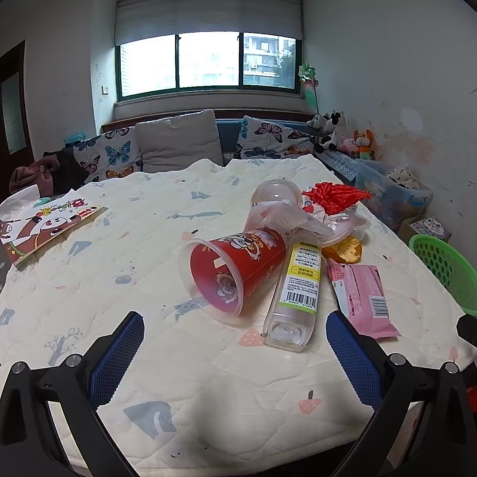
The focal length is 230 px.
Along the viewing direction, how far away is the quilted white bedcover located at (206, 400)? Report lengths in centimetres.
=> About 16.9 cm
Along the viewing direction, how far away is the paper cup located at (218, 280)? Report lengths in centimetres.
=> About 28.0 cm
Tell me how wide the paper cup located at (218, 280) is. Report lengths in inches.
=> About 3.1 in
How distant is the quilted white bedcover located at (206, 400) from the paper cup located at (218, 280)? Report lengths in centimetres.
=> About 14.7 cm
